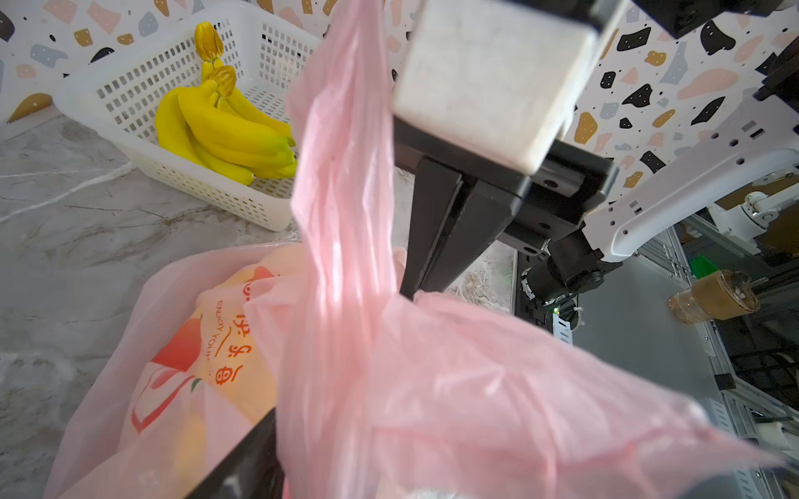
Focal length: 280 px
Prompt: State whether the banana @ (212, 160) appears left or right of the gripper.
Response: left

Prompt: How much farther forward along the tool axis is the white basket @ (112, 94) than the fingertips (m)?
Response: 0.299

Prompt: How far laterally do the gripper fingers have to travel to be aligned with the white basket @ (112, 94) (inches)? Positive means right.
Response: -12.5

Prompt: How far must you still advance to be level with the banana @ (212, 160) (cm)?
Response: 32.5

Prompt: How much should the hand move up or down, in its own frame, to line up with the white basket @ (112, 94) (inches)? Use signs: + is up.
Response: 4.0

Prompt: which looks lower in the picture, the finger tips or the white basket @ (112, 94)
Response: the finger tips

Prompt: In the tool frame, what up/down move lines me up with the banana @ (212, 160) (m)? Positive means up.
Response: 0.031

